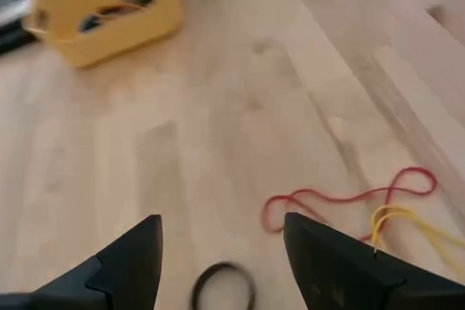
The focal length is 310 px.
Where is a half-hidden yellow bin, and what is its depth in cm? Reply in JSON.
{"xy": [60, 12], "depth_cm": 46.5}
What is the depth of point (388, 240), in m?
0.219
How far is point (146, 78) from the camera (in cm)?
39.4
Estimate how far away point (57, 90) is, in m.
0.440
